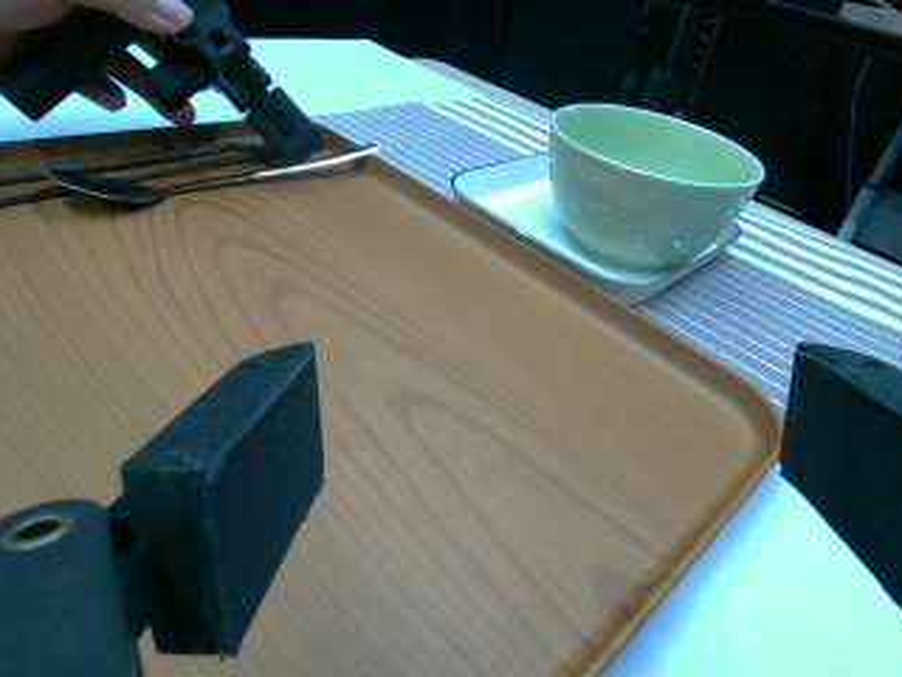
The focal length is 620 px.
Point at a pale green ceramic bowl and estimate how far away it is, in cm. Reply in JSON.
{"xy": [658, 179], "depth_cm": 29.6}
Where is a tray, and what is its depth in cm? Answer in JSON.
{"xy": [548, 444], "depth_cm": 22.7}
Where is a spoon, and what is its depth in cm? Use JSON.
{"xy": [122, 190], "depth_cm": 30.9}
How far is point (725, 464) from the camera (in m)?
0.236
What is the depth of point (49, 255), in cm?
26.7
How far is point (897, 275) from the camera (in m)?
0.419
